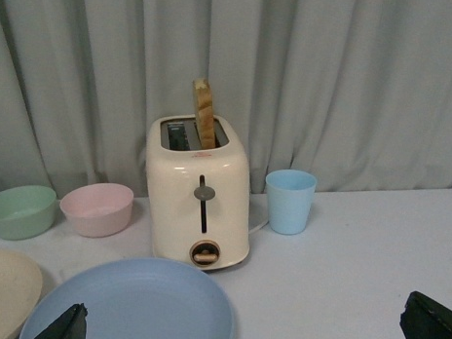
**Estimate the distance from the fingertips to the blue plate at (130, 334). I need it in centimetres.**
35.7 cm.

